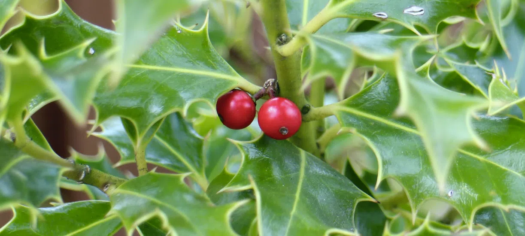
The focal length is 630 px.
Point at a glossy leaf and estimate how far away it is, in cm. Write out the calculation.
Location: (414, 90)
Edge pixels: (314, 35), (482, 145)
Apparent size = sqrt((482 - 314)**2 + (145 - 35)**2) = 201 px
Actual size ~ 2.9 cm
Depth = focal length * actual size / apparent size = 630 * 2.9 / 201 = 9.1 cm
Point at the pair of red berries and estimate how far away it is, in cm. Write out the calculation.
Location: (268, 118)
Edge pixels: (216, 105), (301, 122)
Apparent size = sqrt((301 - 216)**2 + (122 - 105)**2) = 87 px
Actual size ~ 1.7 cm
Depth = focal length * actual size / apparent size = 630 * 1.7 / 87 = 12.3 cm
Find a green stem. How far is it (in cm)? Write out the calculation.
Location: (58, 160)
Edge pixels: (12, 129), (114, 188)
Apparent size = sqrt((114 - 12)**2 + (188 - 129)**2) = 118 px
Actual size ~ 2.3 cm
Depth = focal length * actual size / apparent size = 630 * 2.3 / 118 = 12.3 cm
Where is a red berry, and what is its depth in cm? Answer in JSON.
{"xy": [279, 118], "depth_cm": 11.9}
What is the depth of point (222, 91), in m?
0.126
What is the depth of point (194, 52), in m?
0.131
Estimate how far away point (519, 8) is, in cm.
16.3
